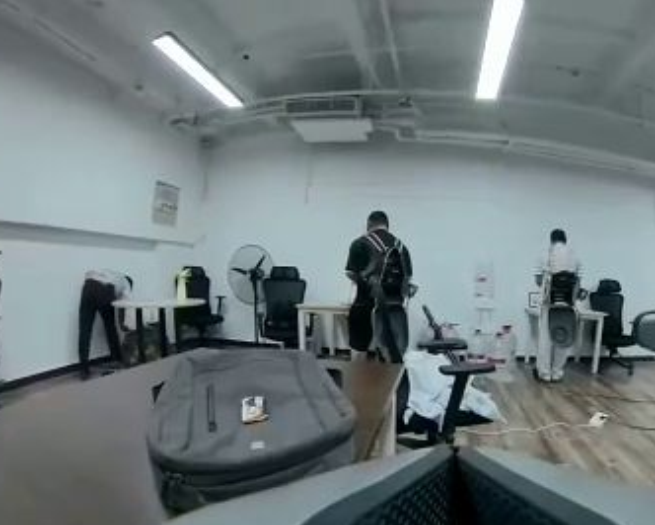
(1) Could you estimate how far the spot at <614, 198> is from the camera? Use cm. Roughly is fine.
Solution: 263 centimeters
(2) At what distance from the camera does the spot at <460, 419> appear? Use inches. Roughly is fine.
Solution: 42 inches
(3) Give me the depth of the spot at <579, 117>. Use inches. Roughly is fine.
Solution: 104 inches
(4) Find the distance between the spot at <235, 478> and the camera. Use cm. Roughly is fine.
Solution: 30 centimeters
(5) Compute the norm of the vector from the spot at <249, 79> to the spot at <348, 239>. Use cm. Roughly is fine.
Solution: 230 centimeters
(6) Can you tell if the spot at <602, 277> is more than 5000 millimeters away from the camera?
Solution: No
